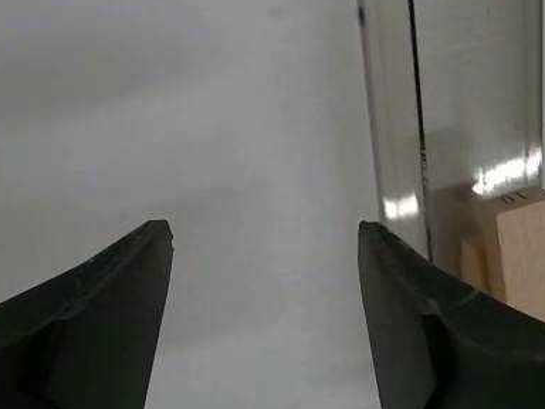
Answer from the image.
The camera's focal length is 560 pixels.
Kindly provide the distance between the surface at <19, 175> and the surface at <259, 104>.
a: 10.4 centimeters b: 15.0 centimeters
a
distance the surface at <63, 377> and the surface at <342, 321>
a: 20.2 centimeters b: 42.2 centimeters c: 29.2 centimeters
a
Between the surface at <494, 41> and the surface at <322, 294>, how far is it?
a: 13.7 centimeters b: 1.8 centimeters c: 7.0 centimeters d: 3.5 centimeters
a
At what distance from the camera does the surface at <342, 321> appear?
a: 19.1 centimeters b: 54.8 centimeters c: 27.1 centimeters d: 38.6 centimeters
c
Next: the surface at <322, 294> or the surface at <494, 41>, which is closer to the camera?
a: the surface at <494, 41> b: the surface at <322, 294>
a
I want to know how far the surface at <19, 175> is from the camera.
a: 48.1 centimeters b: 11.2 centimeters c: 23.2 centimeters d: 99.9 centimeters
c
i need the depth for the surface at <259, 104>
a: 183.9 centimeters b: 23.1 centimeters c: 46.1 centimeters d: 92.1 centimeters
b
